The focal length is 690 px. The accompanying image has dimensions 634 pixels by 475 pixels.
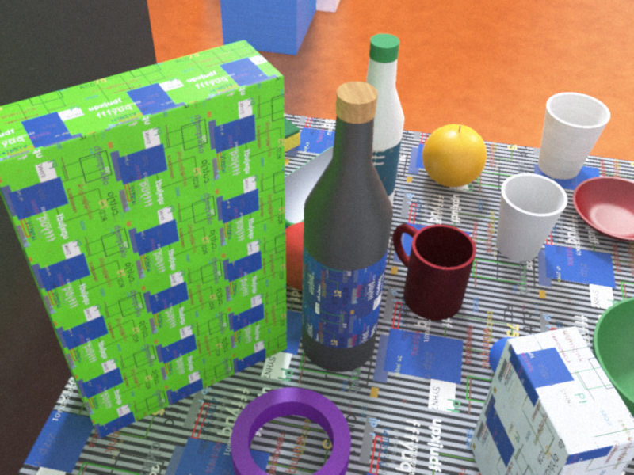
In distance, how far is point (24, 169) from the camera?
41.8 centimetres

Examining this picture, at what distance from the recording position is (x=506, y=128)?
93.68 inches

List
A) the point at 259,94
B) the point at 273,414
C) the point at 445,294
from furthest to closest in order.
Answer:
the point at 445,294, the point at 273,414, the point at 259,94

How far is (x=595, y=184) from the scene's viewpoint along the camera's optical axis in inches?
34.54

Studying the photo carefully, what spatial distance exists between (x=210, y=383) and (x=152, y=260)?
19.4cm

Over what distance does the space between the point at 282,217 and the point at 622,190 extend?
518 millimetres

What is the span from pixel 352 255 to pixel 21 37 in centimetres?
38.9

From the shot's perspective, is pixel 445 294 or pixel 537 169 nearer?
pixel 445 294

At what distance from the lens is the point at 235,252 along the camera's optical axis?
0.571 m

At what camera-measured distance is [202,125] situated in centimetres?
47.0

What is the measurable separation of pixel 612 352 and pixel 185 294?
17.15 inches

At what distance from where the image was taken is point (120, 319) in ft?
1.790

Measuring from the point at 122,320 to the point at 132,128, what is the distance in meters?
0.176

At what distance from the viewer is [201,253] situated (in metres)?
0.549

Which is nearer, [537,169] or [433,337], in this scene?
[433,337]

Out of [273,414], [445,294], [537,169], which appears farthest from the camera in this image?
[537,169]

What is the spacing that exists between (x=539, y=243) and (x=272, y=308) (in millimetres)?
329

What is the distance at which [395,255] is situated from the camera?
2.643 ft

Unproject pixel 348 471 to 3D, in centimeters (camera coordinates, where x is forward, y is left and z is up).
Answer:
(61.3, -2.8, -20.9)

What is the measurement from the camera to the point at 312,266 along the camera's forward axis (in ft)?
1.966

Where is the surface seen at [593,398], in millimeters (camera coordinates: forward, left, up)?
(484, -195, -113)

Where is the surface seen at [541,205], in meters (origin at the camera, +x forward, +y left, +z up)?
(0.801, -0.261, 0.037)
